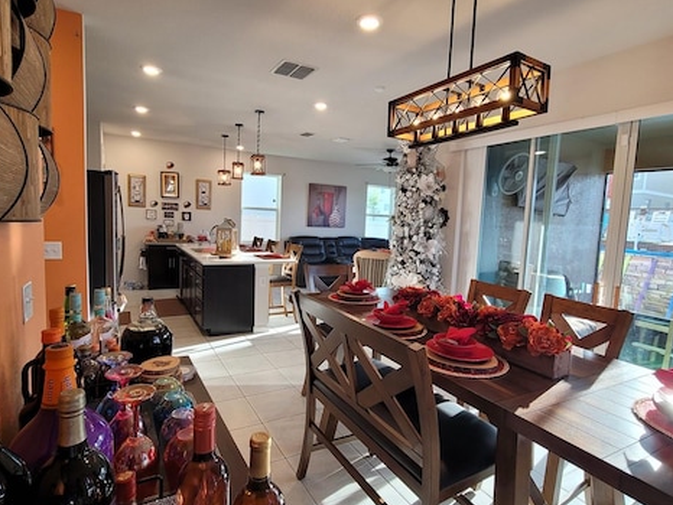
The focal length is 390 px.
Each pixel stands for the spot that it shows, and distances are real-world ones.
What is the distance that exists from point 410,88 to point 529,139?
1233 mm

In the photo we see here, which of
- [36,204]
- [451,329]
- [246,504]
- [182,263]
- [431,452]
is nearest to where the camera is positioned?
[246,504]

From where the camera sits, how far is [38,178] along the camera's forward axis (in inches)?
41.9

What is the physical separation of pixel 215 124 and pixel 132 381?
522 cm

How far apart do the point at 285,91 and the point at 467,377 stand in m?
3.55

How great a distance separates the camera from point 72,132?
2.72 meters

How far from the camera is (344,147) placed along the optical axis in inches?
279

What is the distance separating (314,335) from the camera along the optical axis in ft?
6.30

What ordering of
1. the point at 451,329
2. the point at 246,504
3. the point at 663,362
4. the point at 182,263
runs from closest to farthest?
the point at 246,504 < the point at 451,329 < the point at 663,362 < the point at 182,263

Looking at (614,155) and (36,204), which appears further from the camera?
(614,155)

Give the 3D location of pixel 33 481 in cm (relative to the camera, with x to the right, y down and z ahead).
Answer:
(-45, 34, 58)

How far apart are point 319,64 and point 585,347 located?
9.32 feet

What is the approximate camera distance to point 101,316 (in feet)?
4.91

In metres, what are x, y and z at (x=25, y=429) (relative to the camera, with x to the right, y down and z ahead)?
(-0.58, 0.33, 0.73)

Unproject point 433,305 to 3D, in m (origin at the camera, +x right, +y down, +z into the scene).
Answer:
(0.54, 0.29, 2.15)

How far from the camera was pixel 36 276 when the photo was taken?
143cm

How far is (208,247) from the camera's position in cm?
585

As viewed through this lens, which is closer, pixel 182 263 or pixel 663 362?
pixel 663 362

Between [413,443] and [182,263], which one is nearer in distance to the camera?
[413,443]

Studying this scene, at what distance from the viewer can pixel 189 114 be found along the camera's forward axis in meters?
5.17

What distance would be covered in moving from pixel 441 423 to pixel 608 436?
68 centimetres

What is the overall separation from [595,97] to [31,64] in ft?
11.7

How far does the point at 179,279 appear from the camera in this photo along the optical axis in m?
6.32
